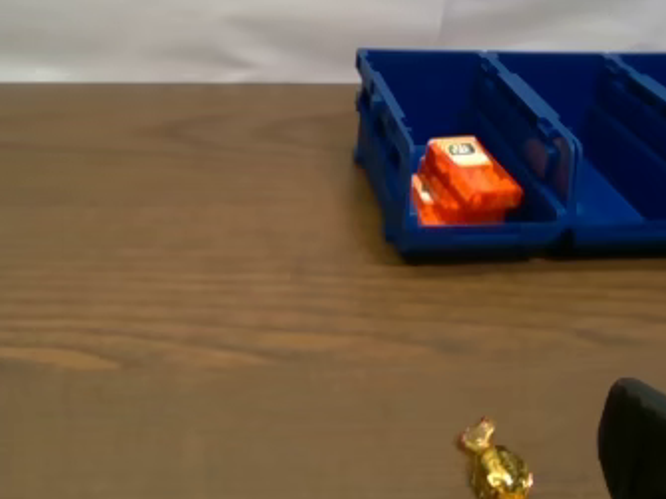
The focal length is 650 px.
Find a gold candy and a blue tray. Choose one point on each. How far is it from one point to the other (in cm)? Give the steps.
Gold candy: at (499, 472), depth ≈ 26.3 cm
Blue tray: at (659, 150), depth ≈ 42.8 cm
Offset across the image ≈ 21.5 cm
Depth offset = 42.8 - 26.3 = 16.5 cm
Distance = √(offset across the image² + depth offset²) = √(21.5² + 16.5²) = 27.1 cm
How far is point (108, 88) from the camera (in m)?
0.59
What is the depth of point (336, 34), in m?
0.59
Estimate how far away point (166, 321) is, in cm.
34.4
